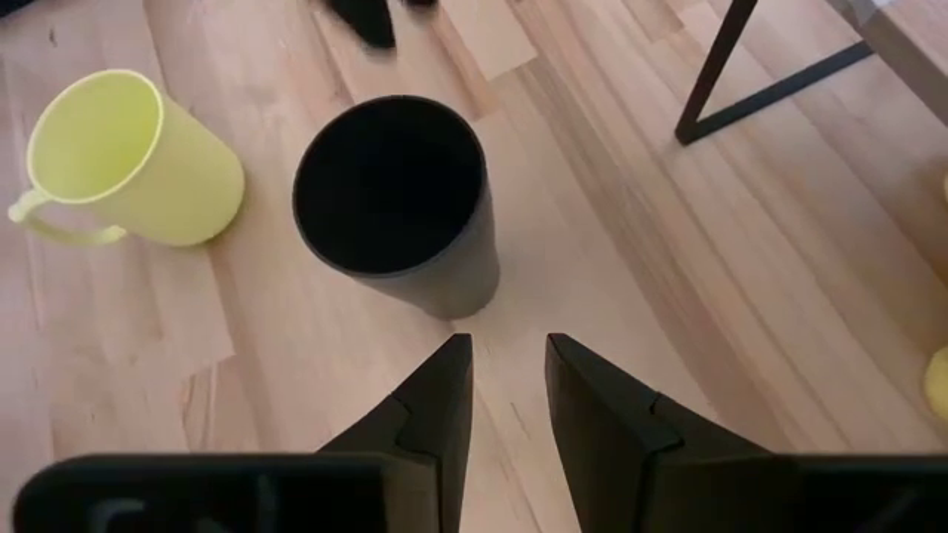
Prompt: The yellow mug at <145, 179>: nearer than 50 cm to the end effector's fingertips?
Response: Yes.

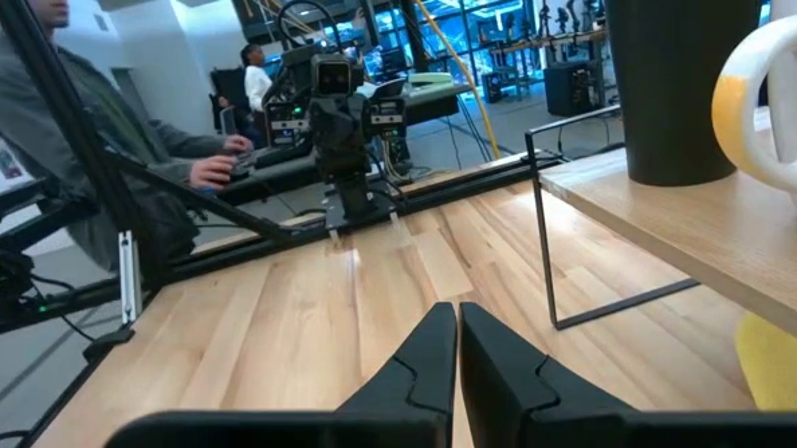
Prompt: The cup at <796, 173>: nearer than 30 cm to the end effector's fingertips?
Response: Yes.

